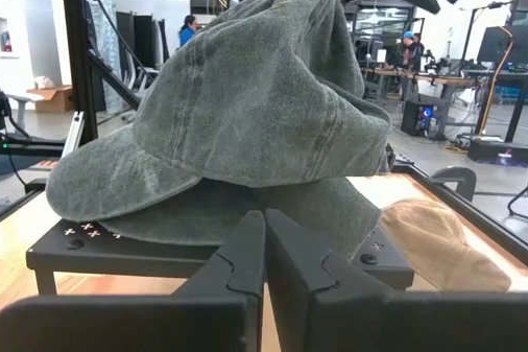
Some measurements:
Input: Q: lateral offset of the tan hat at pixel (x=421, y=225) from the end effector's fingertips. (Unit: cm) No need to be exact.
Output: right: 21 centimeters
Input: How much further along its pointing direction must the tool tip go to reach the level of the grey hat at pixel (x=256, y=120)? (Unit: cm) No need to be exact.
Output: 6 centimeters
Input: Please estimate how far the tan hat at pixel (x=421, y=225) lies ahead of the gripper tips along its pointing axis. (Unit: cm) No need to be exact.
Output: 25 centimeters
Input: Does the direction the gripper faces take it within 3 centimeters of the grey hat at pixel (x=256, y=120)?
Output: yes
